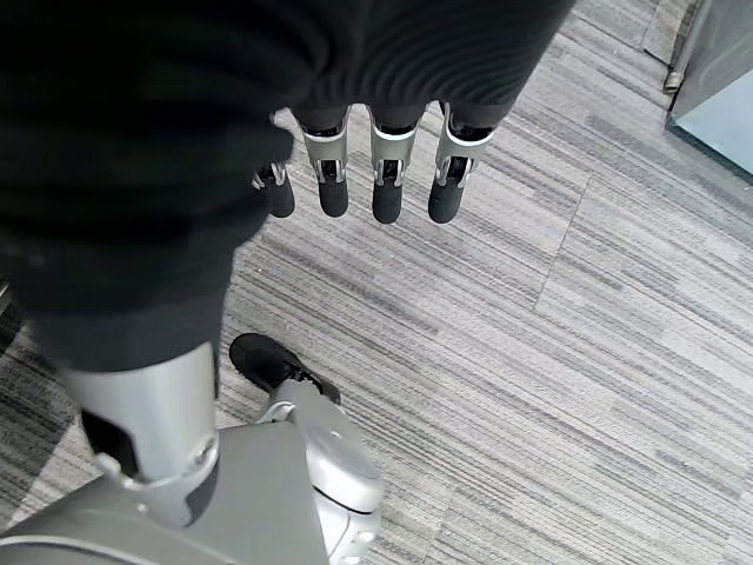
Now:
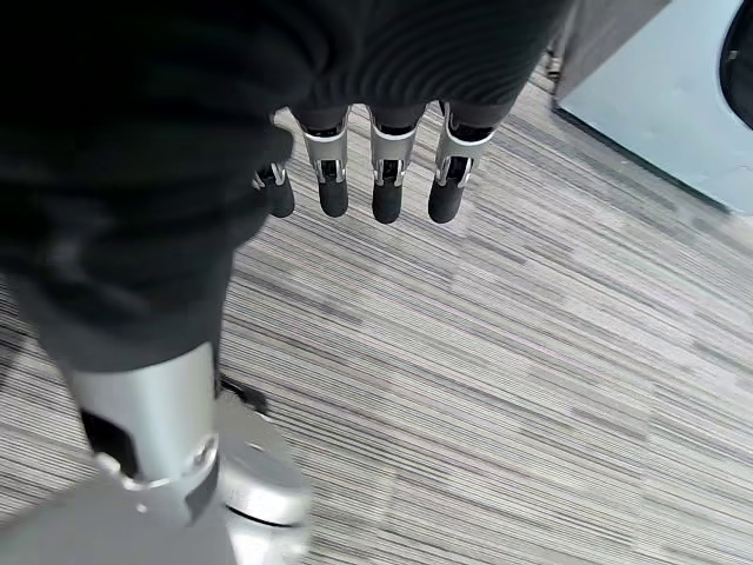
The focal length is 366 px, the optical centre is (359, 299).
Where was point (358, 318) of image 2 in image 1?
[434, 327]
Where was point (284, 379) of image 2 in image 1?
[357, 377]
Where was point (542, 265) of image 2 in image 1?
[641, 293]
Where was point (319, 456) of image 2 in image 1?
[382, 455]
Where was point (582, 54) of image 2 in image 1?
[708, 70]
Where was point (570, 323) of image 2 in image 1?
[665, 359]
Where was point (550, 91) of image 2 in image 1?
[666, 107]
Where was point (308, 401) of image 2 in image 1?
[378, 402]
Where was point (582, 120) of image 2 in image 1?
[702, 140]
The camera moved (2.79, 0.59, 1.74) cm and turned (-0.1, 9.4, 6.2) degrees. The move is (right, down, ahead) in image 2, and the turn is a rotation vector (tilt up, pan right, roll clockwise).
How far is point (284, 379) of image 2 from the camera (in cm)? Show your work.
In image 1: (357, 377)
Lens distortion: small
Without the rotation = (357, 377) rotated by (0.1, -9.4, -6.2) degrees = (305, 380)
Disparity in x = 305 - 284 = 21 px
Pixels from centre = 305 - 359 = -54 px
Depth = (focal length * move right - pixels from centre * move ahead) / disparity = (366 * 2.79 - (-54) * 1.74) / 21 = (1021.14 - (-93.96)) / 21 = 1115.1 / 21 = 53.1 cm
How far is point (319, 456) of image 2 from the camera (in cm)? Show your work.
In image 1: (382, 455)
Lens distortion: small
Without the rotation = (382, 455) rotated by (0.1, -9.4, -6.2) degrees = (339, 454)
Disparity in x = 339 - 319 = 20 px
Pixels from centre = 339 - 359 = -20 px
Depth = (focal length * move right - pixels from centre * move ahead) / disparity = (366 * 2.79 - (-20) * 1.74) / 20 = (1021.14 - (-34.8)) / 20 = 1055.94 / 20 = 52.8 cm
